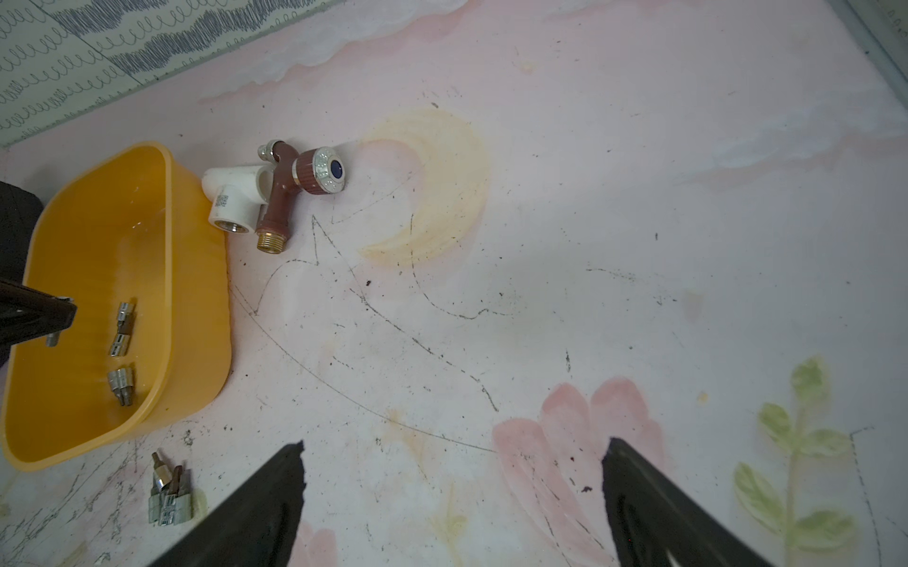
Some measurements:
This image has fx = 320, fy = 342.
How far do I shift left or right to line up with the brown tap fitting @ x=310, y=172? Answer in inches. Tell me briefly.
Looks like 4.8 in left.
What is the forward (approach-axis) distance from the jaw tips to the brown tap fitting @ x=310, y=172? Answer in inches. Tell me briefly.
8.7 in more.
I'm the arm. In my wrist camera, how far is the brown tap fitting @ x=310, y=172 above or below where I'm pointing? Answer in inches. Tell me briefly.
Should be 1.6 in up.
